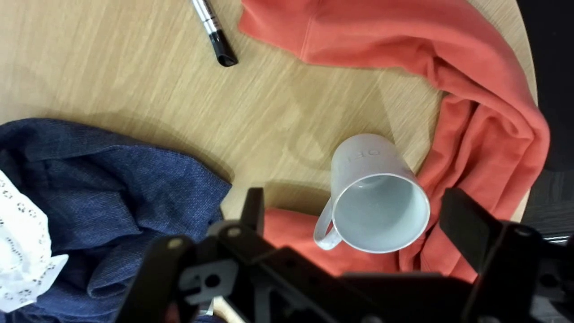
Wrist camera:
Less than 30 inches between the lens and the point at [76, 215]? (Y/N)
Y

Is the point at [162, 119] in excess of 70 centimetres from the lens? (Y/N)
N

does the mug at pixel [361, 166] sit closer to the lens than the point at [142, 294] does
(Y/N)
N

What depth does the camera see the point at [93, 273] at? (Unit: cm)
Approximately 44.6 centimetres

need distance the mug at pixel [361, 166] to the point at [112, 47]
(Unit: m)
Approximately 0.315 metres

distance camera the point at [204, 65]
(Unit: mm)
Approximately 381 millimetres

